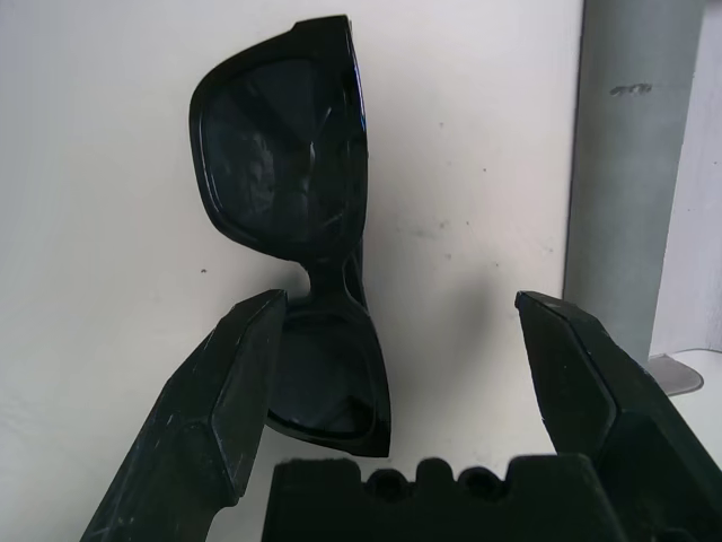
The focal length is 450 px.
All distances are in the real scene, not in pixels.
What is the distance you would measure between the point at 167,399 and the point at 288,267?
7.4 centimetres

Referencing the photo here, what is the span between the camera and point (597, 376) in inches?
3.38

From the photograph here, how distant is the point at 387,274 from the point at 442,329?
0.109 ft

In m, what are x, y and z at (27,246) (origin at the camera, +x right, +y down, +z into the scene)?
(-0.095, -0.007, 0.129)

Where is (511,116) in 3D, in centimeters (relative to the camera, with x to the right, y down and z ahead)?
(5.3, -5.1, 14.9)

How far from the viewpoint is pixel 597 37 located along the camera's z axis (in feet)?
0.47

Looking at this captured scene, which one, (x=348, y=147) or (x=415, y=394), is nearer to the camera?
(x=348, y=147)

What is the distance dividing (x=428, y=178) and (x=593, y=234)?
2.70 inches

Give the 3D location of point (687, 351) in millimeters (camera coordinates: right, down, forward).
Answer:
(154, 38, 205)

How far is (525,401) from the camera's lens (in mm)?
194

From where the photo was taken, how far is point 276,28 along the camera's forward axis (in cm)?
12.5

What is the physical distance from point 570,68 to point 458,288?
83 millimetres

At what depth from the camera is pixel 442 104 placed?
143 millimetres

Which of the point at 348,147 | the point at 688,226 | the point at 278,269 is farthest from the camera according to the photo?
the point at 688,226

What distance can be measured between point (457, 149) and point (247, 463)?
113 mm

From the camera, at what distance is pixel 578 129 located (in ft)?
0.51

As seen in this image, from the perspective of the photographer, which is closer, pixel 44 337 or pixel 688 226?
pixel 44 337

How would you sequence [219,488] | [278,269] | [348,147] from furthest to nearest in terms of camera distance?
[278,269] → [348,147] → [219,488]

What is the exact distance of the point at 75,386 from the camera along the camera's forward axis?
14.7 centimetres

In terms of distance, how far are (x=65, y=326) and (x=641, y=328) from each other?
0.19 meters

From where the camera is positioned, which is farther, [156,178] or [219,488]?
[156,178]

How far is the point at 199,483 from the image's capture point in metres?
0.08

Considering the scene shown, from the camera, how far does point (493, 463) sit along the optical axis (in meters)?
0.20
